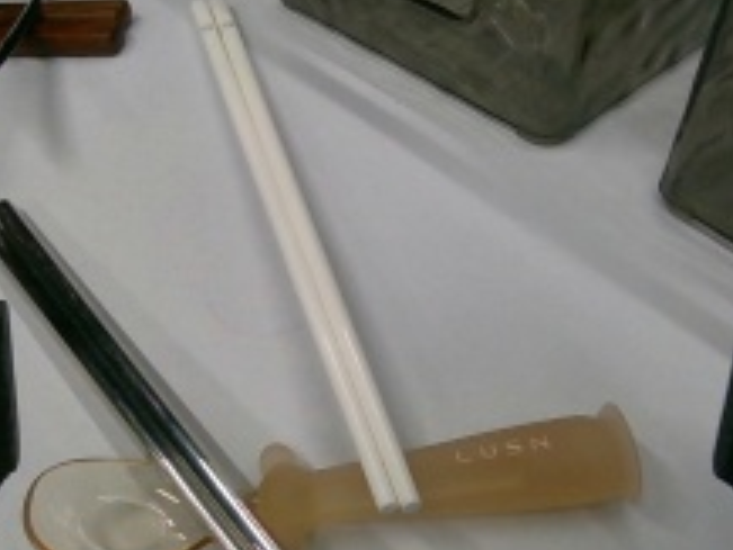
(1) camera to the amber plastic spoon seen at (454, 480) longer than camera to the point at (390, 116)?
Solution: no
(2) How far is the point at (96, 281) from me, looking through this camera? Use inches.
Solution: 8.3 inches
(3) Is the point at (491, 156) in excess of 4 inches from the lens?
Solution: yes
(4) Need depth of the point at (28, 538) from the camera. Use inches.
Solution: 6.3 inches
(5) What is the depth value of the point at (656, 359)? Use inches.
Solution: 7.2 inches
(6) i need the depth for the point at (103, 514)
Use inches.
Solution: 6.4 inches
